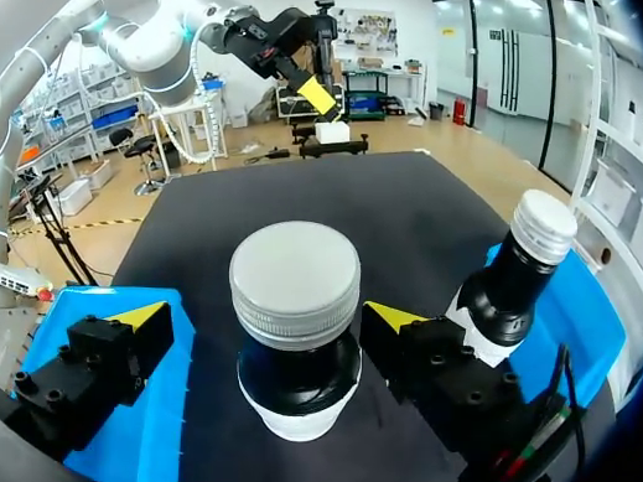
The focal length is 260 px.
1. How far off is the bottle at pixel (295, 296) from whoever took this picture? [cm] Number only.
6.8
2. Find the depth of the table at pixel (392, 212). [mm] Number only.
442
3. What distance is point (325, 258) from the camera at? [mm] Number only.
76
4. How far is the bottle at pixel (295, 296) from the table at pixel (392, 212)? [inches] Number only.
15.8
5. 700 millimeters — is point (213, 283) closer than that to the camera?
Yep
